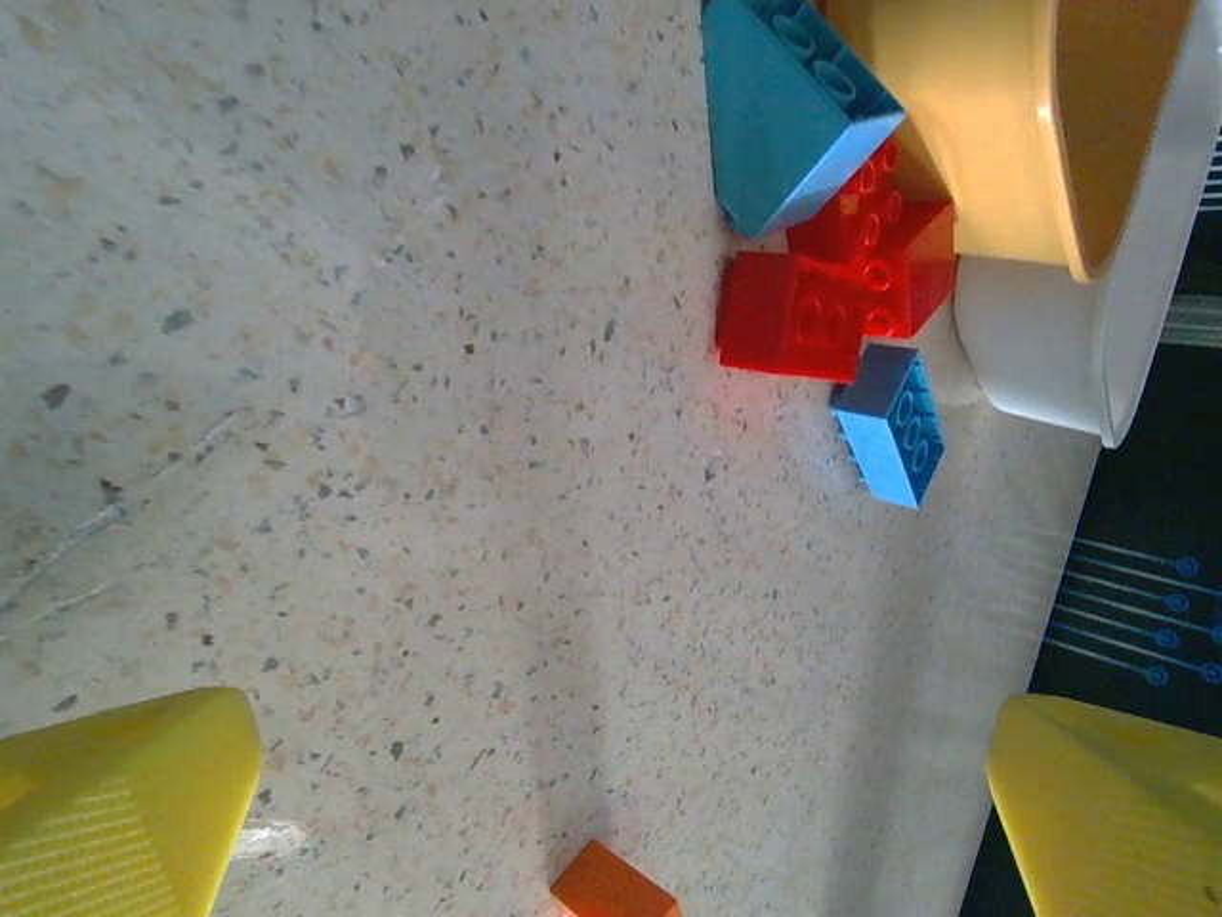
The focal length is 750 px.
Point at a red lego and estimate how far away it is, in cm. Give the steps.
Pixel: (791, 319)
Edges: (784, 373), (801, 257)
Size in the image = √((801 − 784)² + (373 − 257)²) = 117 px
Physical size ≈ 3.0 cm
Depth = focal length × physical size / size in the image = 750 × 3.0 / 117 = 19.2 cm
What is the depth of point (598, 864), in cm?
21.0
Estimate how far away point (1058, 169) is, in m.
0.200
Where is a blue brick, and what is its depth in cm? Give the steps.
Pixel: (799, 113)
Edges: (711, 120), (897, 104)
Size in the image = √((897 − 711)² + (120 − 104)²) = 187 px
Physical size ≈ 4.7 cm
Depth = focal length × physical size / size in the image = 750 × 4.7 / 187 = 18.9 cm
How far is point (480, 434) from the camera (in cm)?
15.6
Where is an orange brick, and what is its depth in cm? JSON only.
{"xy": [600, 887], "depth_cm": 20.4}
